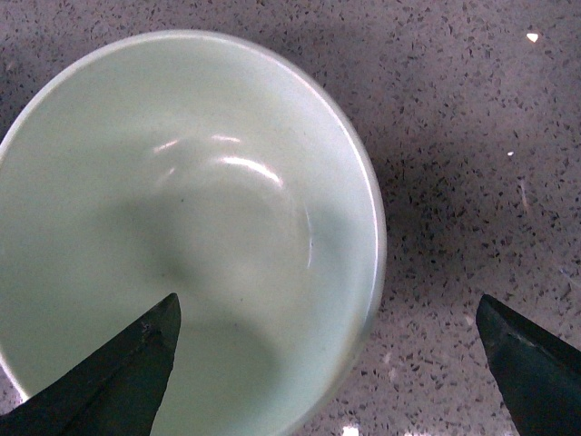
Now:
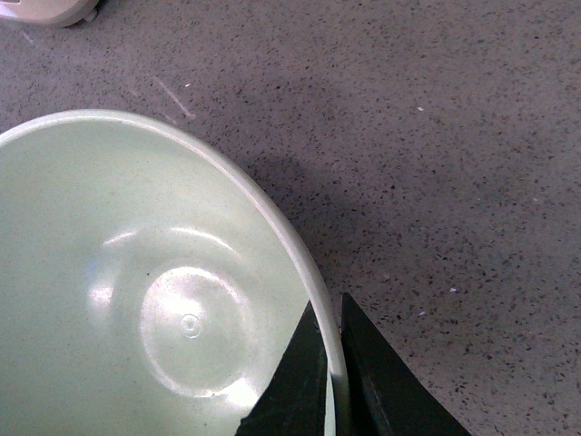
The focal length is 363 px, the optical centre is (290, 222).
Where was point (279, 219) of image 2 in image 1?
moved
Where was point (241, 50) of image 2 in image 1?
out of view
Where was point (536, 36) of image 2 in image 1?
out of view
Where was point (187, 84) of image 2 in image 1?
out of view
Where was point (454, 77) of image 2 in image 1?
out of view
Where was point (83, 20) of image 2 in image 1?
out of view
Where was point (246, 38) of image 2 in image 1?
out of view
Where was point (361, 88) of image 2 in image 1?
out of view
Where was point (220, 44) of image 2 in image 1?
out of view
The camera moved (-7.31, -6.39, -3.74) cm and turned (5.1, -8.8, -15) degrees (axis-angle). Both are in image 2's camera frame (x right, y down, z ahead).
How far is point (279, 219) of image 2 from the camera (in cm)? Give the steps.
Same point in image 1: it moved, so can't triangulate
Depth by eye ≈ 7.8 cm
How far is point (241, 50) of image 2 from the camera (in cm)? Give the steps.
Same point in image 1: out of view, so can't triangulate
Depth by eye ≈ 28.1 cm
